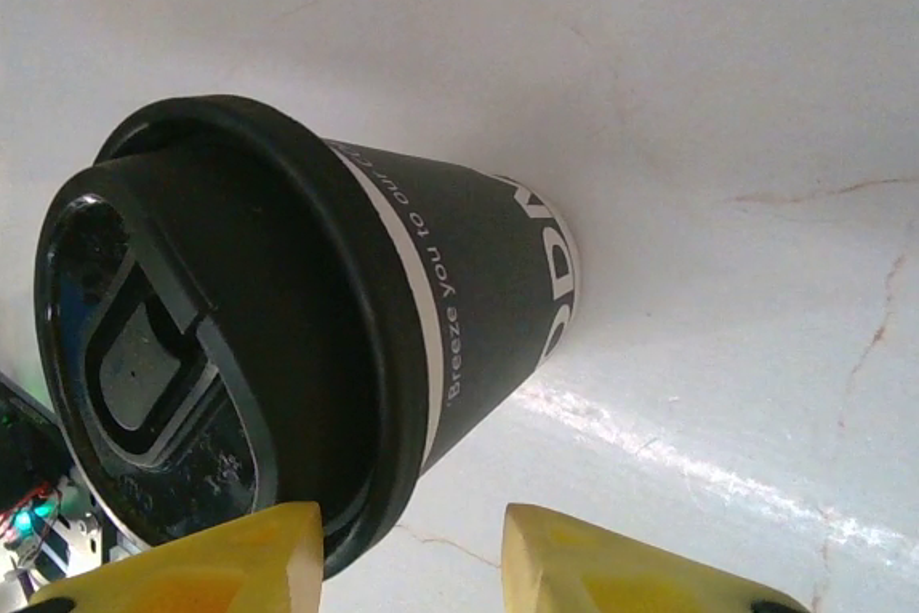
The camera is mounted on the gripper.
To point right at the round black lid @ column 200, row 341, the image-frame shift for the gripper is up.
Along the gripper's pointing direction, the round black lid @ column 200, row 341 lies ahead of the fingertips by 0.8 cm.
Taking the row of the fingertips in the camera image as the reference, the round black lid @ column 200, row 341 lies above it.
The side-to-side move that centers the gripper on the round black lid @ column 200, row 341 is 3.0 cm to the left.
